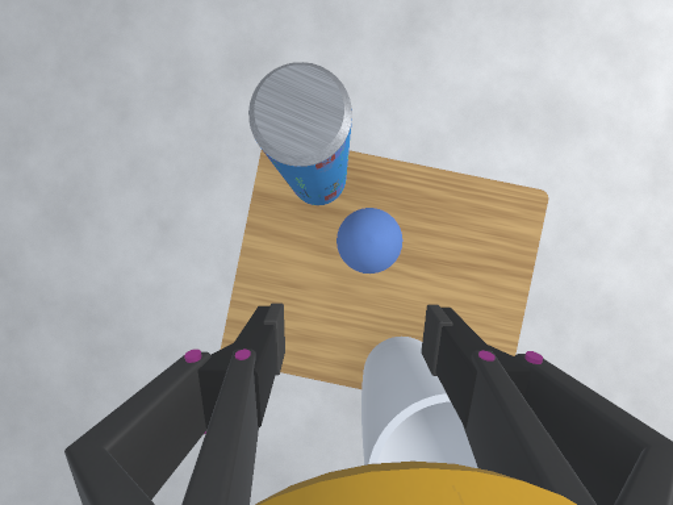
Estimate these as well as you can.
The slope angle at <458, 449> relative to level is 86 degrees.
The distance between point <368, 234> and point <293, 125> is 10.3 centimetres.
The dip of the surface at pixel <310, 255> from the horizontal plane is 0 degrees.
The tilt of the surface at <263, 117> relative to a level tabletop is 0 degrees.
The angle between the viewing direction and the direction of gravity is 1 degree.
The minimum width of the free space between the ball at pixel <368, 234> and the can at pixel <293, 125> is 2.2 centimetres.
